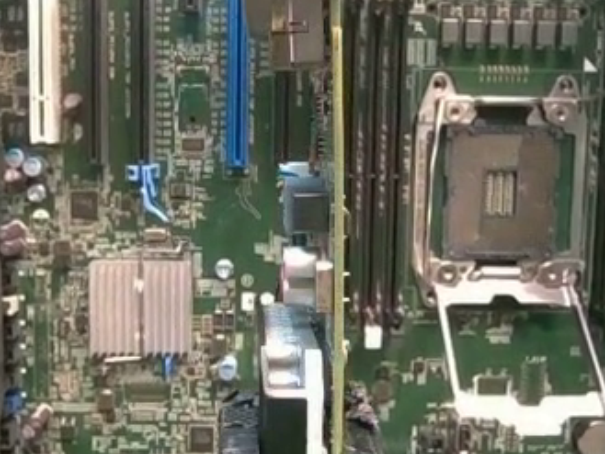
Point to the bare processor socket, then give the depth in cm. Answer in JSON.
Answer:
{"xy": [499, 186], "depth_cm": 32.3}

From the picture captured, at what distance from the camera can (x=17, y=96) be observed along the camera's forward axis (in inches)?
11.91

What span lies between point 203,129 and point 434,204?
0.350ft

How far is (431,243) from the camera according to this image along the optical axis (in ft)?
1.06

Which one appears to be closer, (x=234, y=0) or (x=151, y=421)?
(x=234, y=0)

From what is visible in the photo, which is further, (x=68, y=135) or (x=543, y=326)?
(x=543, y=326)

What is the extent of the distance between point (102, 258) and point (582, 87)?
22.3 cm

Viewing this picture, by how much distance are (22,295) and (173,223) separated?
0.07 m

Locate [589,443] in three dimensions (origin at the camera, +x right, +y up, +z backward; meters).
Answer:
(0.130, -0.098, -0.338)

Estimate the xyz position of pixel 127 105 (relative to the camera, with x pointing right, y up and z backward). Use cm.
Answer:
(-7.5, 5.2, -30.7)

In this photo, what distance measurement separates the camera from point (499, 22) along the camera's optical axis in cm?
31.0

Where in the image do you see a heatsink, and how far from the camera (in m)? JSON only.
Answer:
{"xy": [136, 304], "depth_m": 0.314}

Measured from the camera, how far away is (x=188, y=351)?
0.32 meters

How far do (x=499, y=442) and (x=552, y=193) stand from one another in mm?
116

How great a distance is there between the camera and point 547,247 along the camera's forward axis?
328 millimetres

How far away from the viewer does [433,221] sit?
1.061ft

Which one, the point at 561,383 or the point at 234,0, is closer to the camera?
the point at 234,0

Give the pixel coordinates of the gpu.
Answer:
(309,361)

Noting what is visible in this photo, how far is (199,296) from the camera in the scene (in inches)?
12.61

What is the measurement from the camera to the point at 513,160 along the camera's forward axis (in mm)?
322
